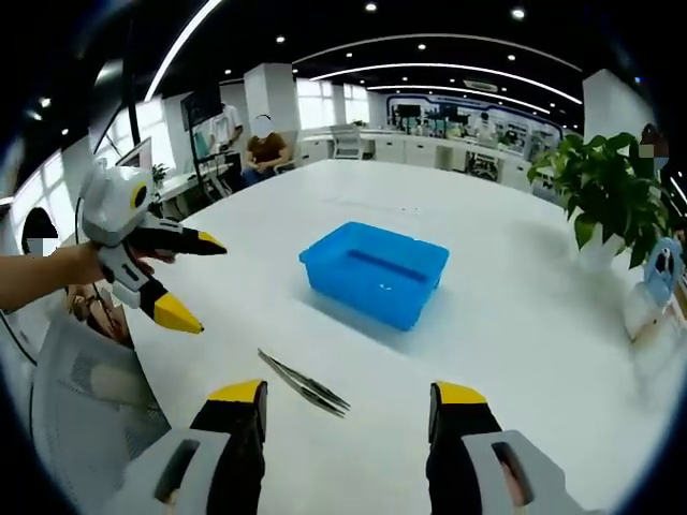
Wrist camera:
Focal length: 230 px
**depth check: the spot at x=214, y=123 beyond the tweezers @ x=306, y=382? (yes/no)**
Yes.

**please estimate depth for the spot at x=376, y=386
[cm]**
The camera is 20.8 cm from the spot at x=376, y=386.

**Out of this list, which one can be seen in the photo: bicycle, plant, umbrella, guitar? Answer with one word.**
Plant

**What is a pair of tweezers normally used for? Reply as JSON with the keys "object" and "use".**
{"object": "tweezers", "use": "picking up and holding small items"}

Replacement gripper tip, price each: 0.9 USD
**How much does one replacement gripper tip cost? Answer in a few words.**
0.9 USD

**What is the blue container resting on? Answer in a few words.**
A white table

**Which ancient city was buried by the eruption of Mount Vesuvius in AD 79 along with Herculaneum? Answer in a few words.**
Pompeii

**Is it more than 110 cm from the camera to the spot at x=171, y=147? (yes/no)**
Yes.

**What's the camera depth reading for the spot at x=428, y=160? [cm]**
I'd estimate 236.4 cm.

